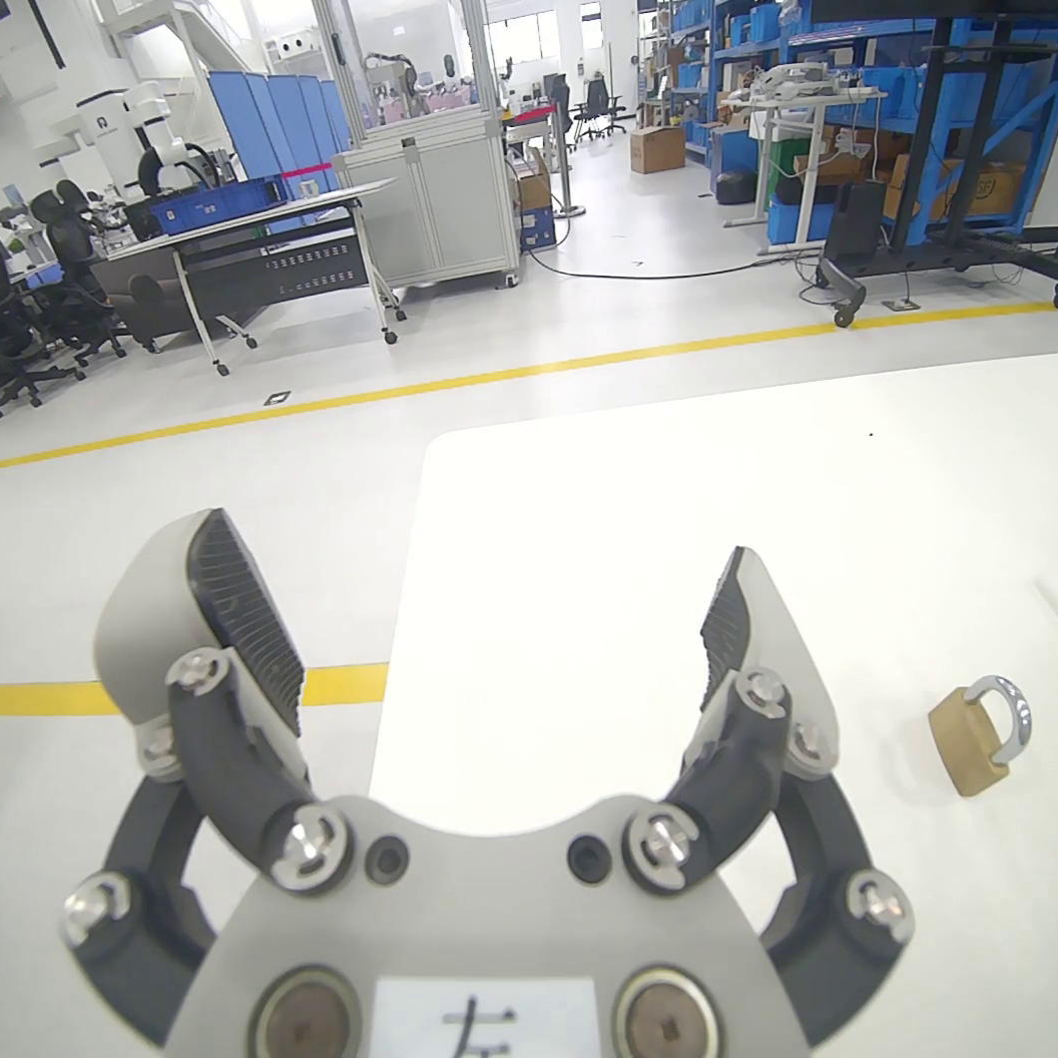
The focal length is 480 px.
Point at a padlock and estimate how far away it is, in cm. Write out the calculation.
Pixel: (979, 738)
Edges: (963, 687), (1005, 776)
Apparent size = √((1005 - 963)² + (776 - 687)²) = 98 px
Physical size ≈ 4.3 cm
Distance = focal length × physical size / apparent size = 480 × 4.3 / 98 = 21.1 cm
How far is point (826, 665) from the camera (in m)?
0.28
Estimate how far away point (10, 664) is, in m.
1.33
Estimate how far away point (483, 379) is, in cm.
214.4
